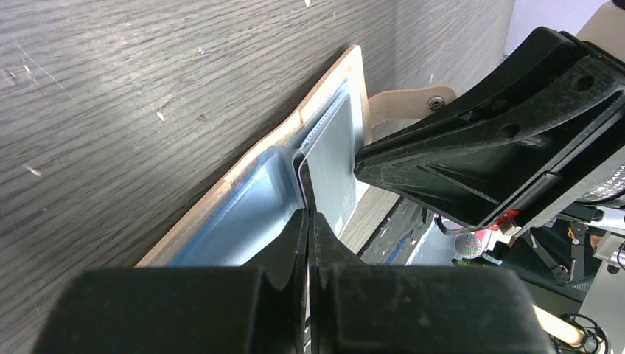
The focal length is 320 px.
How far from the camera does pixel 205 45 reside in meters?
0.10

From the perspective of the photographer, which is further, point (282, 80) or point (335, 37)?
point (335, 37)

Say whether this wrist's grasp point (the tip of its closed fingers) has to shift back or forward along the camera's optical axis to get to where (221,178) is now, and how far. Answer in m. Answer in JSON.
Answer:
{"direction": "back", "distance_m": 0.026}

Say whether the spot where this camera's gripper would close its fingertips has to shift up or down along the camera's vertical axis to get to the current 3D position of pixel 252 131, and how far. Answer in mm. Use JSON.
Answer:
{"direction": "up", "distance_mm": 37}

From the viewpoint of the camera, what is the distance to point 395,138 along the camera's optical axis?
0.18 metres

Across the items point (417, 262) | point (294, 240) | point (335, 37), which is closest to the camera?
point (294, 240)

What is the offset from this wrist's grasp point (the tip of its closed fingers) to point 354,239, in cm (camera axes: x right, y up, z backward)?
(3.6, -2.9, -9.8)

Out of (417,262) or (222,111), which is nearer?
(222,111)

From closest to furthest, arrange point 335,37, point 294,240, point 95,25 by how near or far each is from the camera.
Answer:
point 95,25 < point 294,240 < point 335,37

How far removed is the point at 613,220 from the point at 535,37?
26.7 centimetres

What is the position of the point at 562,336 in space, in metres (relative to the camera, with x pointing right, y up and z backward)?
(0.481, -0.305, -0.606)

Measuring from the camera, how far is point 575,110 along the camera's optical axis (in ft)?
0.44

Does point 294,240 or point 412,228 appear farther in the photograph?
point 412,228

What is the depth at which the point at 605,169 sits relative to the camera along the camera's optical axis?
148 mm

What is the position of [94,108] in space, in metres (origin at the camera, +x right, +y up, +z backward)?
(-0.057, 0.018, -0.083)

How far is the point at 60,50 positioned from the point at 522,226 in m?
0.21

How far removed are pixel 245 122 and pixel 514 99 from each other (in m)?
0.14

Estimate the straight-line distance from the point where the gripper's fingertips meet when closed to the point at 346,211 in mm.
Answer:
65

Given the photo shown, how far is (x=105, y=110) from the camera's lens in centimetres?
8.5

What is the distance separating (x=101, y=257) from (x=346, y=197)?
0.14m

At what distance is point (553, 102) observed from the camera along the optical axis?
0.14 meters

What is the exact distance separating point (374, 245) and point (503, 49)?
449 millimetres

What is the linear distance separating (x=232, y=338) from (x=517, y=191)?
0.18 meters

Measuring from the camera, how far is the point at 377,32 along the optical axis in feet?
0.62

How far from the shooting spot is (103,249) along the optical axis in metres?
0.10

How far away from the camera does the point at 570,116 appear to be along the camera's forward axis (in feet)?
0.44

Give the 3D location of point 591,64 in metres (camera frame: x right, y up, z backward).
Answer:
(0.118, 0.048, -0.134)
